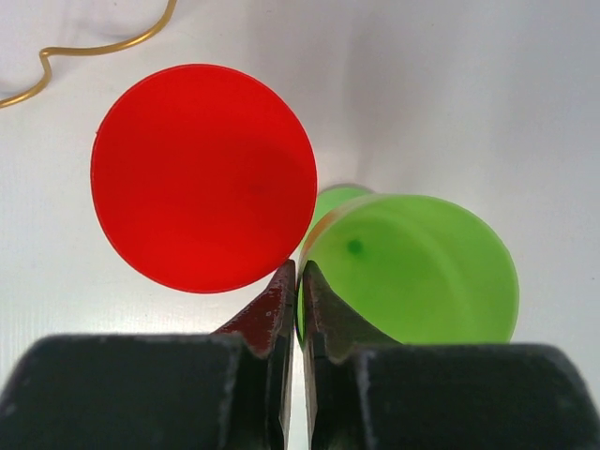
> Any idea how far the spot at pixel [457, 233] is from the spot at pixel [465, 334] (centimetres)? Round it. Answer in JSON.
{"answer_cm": 4}
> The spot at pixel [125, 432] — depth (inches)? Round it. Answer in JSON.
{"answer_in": 1}
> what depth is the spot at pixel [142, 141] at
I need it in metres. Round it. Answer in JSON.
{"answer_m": 0.13}
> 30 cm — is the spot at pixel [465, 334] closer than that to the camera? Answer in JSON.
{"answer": true}
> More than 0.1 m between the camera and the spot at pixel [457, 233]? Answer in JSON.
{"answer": true}
